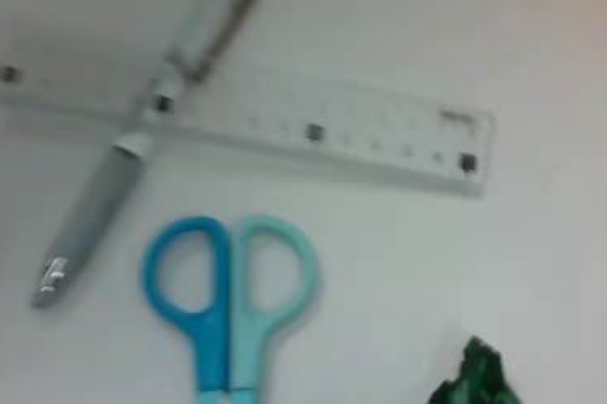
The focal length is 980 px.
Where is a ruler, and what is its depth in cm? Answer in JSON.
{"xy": [376, 134], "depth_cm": 31.7}
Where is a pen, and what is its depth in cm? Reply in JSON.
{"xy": [209, 25], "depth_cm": 32.9}
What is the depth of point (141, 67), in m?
0.323
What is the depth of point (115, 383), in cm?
29.4
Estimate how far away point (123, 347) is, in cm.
29.8
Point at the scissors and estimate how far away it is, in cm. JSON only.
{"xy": [227, 331], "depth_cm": 29.3}
